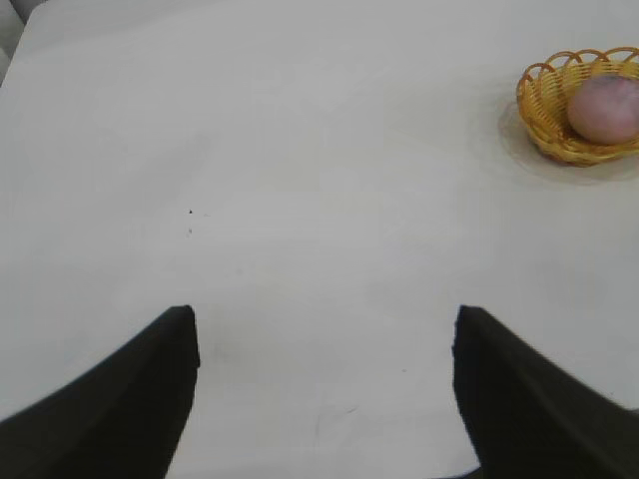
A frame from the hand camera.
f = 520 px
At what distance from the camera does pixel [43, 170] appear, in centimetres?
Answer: 47.8 cm
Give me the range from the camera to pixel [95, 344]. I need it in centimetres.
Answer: 37.6 cm
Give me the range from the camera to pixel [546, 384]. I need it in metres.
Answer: 0.087 m
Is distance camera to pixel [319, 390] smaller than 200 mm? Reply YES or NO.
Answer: NO
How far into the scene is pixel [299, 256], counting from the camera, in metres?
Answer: 0.411 m
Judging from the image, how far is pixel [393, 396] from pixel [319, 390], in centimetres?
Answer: 5.0 cm
